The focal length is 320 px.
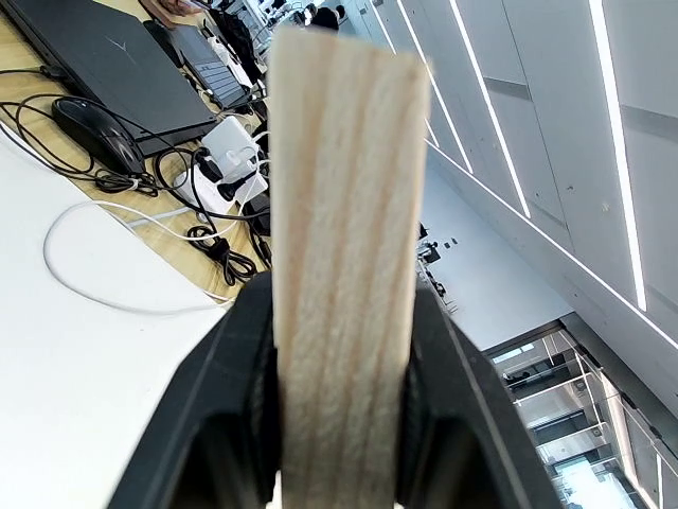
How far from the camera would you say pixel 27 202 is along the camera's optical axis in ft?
0.92

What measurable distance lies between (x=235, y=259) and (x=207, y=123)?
0.34 m

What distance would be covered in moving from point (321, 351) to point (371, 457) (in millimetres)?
24

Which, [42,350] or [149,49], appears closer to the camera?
[42,350]

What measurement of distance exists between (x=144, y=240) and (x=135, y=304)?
10.0 cm

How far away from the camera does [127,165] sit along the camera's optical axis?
394mm

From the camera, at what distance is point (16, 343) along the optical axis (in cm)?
22.4

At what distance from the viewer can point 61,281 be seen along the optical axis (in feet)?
0.89

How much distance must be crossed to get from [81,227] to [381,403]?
36.7cm

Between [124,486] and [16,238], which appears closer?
[124,486]

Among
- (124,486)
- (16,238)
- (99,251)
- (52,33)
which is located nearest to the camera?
(124,486)

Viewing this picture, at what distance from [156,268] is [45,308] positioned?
125 mm

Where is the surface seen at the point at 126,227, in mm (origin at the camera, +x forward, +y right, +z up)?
(368, -240, 39)

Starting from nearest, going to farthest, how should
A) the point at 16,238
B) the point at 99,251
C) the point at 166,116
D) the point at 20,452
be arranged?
1. the point at 20,452
2. the point at 16,238
3. the point at 99,251
4. the point at 166,116

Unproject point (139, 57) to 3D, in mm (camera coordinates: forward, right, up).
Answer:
(557, -344, 356)

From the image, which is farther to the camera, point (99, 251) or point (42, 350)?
point (99, 251)

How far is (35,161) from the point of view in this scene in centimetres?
30.6

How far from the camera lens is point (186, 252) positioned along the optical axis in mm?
443

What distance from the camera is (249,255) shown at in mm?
590

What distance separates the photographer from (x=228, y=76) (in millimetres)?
1046

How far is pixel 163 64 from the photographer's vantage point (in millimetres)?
629

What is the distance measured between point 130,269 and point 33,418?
161 mm

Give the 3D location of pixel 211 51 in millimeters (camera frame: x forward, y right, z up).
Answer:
(1023, -398, 669)
